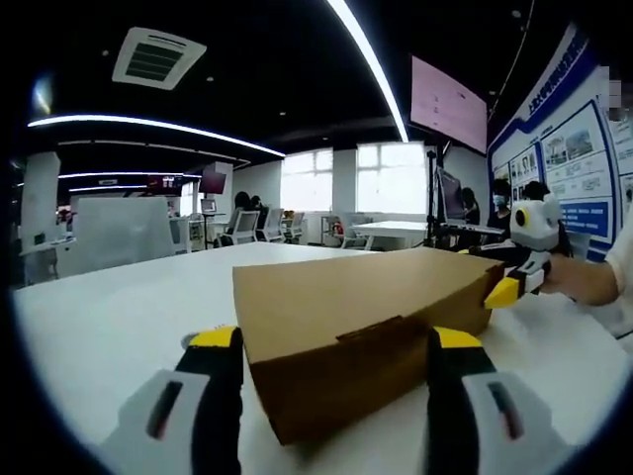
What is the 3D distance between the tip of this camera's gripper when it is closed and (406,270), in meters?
0.110

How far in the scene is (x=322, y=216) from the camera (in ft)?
17.293

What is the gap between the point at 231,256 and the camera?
65.1 centimetres

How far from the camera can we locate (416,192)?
175.33 inches

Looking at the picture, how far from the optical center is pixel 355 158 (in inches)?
195.61

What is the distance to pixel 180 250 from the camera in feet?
6.652

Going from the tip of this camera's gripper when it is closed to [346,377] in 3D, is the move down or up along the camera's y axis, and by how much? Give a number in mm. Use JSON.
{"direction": "down", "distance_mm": 23}

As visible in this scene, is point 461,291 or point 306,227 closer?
point 461,291

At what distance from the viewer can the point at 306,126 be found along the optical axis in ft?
13.039

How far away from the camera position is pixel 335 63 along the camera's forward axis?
6.396 feet

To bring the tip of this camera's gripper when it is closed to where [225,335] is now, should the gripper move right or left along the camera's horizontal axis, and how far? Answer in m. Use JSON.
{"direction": "left", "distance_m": 0.054}

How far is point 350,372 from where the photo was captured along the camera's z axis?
0.310 feet

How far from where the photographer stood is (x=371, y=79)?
7.600 feet

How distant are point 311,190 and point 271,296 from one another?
5550mm

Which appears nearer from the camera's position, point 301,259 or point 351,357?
point 351,357

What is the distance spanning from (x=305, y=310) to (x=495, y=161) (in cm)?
488.6

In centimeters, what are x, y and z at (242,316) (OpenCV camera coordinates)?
(-5.1, 4.4, 10.7)

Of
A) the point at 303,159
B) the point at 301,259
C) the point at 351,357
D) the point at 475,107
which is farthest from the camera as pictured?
the point at 303,159

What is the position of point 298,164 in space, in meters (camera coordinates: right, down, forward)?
(-0.912, -2.108, 5.538)

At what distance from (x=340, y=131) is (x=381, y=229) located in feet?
10.363

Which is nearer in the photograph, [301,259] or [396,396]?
[396,396]

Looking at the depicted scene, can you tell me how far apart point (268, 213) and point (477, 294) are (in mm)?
3242

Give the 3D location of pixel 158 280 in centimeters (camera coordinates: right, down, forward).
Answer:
(-39.8, 9.4, 35.3)

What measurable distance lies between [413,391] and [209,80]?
299.6 centimetres

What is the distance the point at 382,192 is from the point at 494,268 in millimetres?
4887

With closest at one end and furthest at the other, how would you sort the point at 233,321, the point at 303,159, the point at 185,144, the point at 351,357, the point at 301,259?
1. the point at 351,357
2. the point at 233,321
3. the point at 301,259
4. the point at 185,144
5. the point at 303,159

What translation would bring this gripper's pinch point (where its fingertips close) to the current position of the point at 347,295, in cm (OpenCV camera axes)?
(1.4, -1.2, 1.8)
